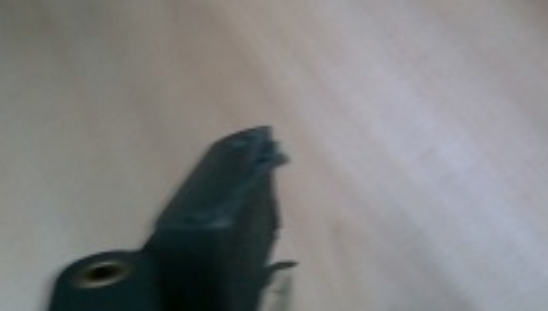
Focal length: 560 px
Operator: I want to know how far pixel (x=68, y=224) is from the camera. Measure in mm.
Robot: about 199 millimetres
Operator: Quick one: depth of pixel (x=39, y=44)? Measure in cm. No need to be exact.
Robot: about 24 centimetres
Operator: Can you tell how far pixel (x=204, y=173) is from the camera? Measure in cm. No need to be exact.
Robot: about 8 centimetres
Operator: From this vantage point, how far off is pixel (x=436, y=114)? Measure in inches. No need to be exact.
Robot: about 7 inches
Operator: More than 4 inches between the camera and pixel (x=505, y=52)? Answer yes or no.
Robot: yes
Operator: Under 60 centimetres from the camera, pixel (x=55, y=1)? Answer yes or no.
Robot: yes
